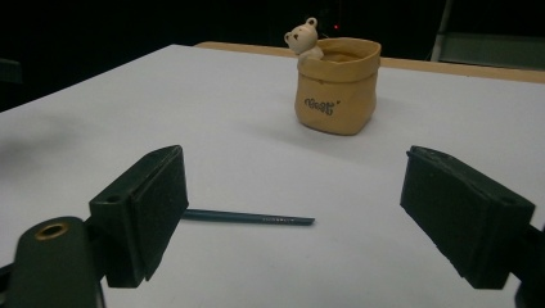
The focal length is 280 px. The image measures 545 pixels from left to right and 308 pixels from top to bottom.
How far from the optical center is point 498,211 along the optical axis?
64mm

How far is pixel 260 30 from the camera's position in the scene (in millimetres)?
1494

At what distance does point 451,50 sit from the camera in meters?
1.466

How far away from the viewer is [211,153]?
29.2 centimetres

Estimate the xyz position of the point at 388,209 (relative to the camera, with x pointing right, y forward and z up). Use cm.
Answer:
(8.6, 20.4, -4.1)

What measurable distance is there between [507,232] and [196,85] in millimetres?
441

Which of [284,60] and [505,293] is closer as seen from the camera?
[505,293]

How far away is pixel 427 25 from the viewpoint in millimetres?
1480

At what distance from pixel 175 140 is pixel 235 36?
1186 mm

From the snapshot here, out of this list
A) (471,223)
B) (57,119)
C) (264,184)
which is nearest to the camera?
(471,223)

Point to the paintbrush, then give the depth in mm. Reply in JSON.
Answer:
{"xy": [248, 217], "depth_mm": 209}

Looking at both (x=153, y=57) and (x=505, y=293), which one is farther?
(x=153, y=57)

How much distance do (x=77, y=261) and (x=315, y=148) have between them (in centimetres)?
23.8

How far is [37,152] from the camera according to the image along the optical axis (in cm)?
33.7

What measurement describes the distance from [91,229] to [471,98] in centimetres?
37.5

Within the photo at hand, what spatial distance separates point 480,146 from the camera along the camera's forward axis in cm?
24.6

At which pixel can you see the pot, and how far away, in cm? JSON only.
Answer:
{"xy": [334, 84], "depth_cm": 25.1}

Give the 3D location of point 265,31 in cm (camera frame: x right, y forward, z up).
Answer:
(-3.5, 150.7, 66.2)

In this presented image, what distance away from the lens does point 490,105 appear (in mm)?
297
